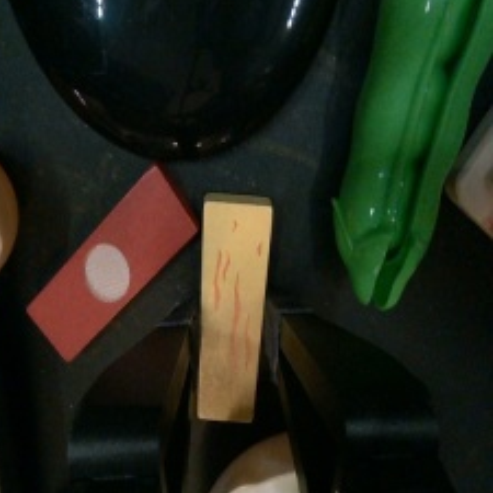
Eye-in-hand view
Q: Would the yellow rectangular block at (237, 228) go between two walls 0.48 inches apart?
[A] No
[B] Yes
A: A
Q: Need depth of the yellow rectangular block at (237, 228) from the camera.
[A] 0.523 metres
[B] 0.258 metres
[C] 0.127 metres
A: C
